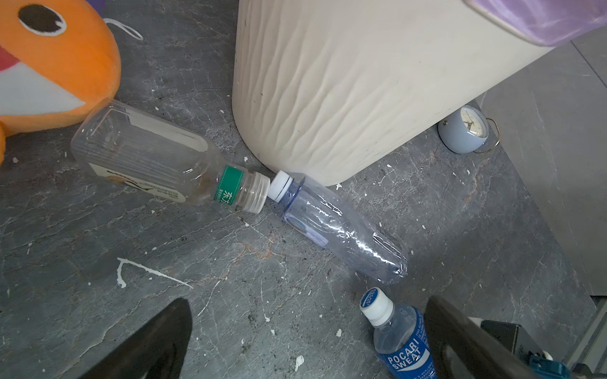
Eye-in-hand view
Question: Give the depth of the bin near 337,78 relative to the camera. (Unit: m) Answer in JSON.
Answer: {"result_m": 0.159}

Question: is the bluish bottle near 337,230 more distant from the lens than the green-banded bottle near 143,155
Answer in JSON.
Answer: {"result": true}

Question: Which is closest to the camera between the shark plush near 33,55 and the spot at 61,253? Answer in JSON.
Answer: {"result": "shark plush near 33,55"}

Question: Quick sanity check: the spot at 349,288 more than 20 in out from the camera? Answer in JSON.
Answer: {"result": false}

